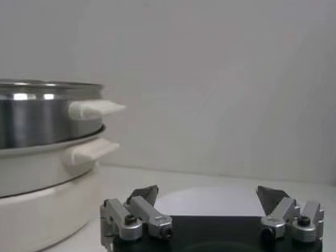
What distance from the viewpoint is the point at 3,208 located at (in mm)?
320

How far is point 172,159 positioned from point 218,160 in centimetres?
11.9

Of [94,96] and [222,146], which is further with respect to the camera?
[222,146]

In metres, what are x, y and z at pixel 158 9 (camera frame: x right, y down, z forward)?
(-0.022, -0.283, 0.641)

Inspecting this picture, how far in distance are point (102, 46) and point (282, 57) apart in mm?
446

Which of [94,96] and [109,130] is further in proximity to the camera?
[109,130]

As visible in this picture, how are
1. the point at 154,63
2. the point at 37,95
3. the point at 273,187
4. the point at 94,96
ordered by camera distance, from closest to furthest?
the point at 37,95, the point at 94,96, the point at 273,187, the point at 154,63

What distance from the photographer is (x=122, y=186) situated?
1.905 ft

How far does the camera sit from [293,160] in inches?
24.49

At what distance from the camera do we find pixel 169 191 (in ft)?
1.829

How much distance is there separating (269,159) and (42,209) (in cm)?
50.6

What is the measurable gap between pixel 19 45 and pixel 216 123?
0.560m

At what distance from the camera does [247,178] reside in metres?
0.649

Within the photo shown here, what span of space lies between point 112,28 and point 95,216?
0.458 m

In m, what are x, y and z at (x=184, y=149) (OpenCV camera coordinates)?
(0.045, 0.061, 0.679)

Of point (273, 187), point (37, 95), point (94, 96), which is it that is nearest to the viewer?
point (37, 95)

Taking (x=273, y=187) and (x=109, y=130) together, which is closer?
(x=273, y=187)

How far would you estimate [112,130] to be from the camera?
71.3 cm

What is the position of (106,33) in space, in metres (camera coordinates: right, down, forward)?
(-0.153, -0.234, 0.680)

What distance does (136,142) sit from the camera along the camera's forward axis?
27.74 inches

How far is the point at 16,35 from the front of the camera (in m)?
0.732

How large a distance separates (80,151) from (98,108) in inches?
2.46

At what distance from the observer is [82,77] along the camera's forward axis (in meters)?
0.711
